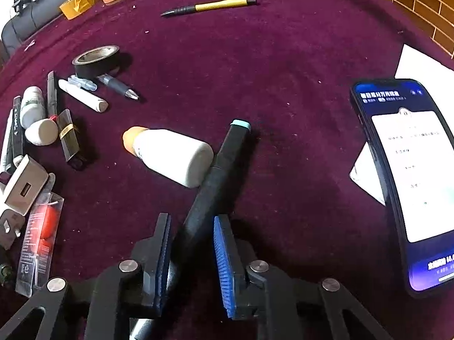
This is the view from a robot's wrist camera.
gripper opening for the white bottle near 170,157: 27 mm.
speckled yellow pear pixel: Not in this picture.
